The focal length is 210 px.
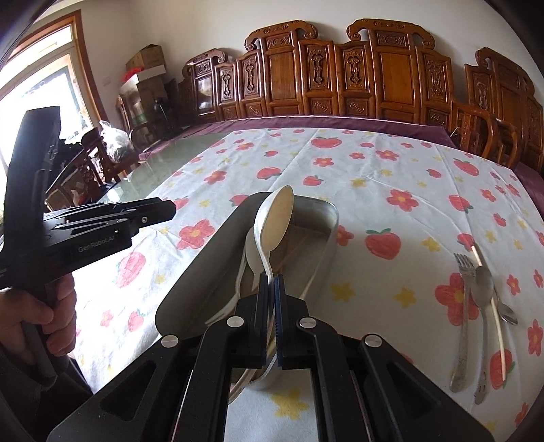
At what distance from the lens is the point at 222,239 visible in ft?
0.791

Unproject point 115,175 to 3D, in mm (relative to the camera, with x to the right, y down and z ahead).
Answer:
(-1082, -375, 1127)

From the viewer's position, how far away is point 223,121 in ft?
4.684

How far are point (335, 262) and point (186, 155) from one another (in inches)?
24.59

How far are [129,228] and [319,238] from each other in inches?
8.52

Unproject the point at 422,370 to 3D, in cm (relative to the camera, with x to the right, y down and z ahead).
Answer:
(14.0, 13.0, 12.1)

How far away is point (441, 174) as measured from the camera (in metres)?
0.317

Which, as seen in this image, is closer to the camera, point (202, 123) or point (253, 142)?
point (253, 142)

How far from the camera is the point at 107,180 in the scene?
1.106 m

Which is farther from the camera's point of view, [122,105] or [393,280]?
[122,105]

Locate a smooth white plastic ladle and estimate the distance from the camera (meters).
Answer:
[274,219], 0.156 meters

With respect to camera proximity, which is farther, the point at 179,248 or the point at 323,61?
the point at 323,61

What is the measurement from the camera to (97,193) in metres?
0.915

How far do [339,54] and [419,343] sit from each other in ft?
4.364

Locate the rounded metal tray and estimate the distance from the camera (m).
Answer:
(190,282), 0.204 m

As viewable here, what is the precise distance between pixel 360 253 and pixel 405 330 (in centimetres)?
10.9

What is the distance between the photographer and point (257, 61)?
42.45 inches

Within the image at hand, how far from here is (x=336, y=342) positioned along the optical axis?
0.220 ft

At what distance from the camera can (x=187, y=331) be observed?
0.650ft
